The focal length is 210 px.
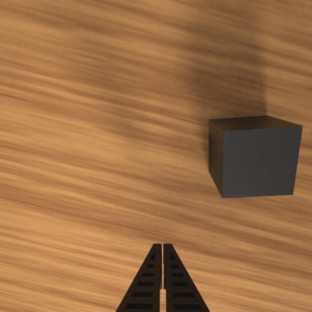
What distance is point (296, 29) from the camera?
0.335ft

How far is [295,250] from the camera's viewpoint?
143mm

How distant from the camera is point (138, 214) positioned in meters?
0.14

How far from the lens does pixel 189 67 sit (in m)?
0.11

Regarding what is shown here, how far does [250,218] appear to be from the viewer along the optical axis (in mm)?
137

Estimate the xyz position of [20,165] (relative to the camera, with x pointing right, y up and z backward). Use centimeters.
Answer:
(-8.4, -0.6, -13.1)

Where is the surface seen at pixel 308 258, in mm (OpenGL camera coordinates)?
(105, -71, -145)

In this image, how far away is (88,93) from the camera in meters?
0.12

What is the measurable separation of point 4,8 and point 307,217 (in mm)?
207

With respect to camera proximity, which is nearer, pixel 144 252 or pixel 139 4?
pixel 139 4

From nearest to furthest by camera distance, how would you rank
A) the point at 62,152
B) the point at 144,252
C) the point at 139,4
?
the point at 139,4 < the point at 62,152 < the point at 144,252

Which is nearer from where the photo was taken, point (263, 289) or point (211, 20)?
point (211, 20)

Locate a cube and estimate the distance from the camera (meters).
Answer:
(253,156), 0.090 meters

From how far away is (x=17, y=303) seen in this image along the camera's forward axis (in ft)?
0.56

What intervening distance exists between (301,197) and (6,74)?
18.5 cm

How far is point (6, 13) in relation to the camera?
10.4 centimetres

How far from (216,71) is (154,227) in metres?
0.10

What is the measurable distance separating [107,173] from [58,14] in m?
0.09
